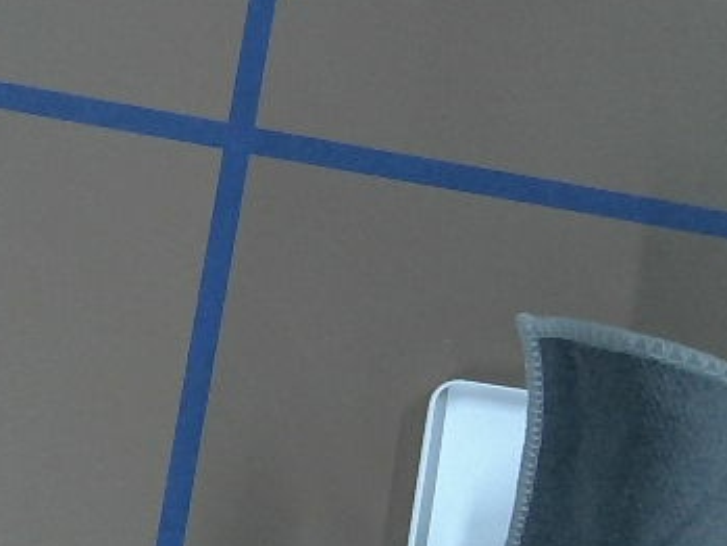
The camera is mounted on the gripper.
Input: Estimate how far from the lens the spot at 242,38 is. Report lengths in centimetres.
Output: The depth is 36.7 cm.
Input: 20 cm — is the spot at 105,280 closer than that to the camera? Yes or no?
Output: No.
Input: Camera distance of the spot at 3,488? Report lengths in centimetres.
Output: About 34.2 cm from the camera.
